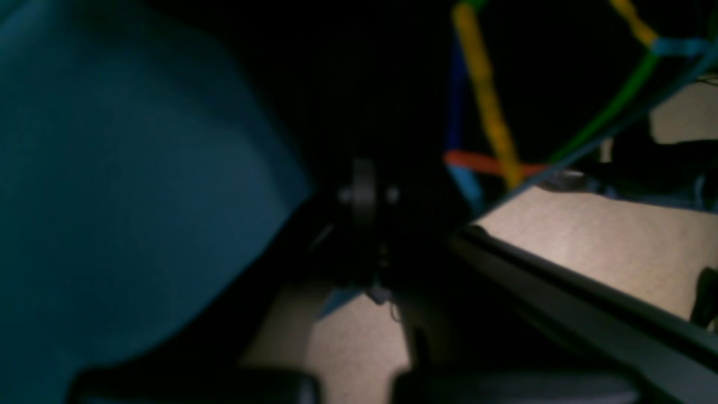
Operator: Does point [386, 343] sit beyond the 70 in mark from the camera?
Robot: No.
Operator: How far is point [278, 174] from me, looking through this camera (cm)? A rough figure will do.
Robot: 13
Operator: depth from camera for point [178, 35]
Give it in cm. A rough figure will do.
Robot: 12
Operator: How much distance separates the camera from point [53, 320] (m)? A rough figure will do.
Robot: 0.13
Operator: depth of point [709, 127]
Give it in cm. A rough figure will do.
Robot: 127
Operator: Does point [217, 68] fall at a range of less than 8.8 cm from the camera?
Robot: No.
